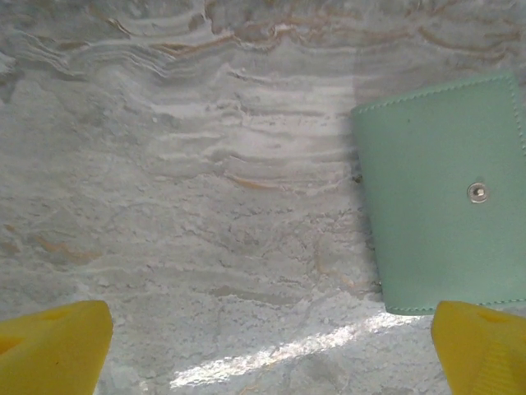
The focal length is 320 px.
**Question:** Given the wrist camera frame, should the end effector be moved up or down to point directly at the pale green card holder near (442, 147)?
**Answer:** up

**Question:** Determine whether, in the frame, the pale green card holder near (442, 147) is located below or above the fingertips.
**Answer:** above

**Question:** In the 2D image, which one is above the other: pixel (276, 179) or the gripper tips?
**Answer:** pixel (276, 179)

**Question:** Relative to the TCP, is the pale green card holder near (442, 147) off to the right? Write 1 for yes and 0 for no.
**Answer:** 1

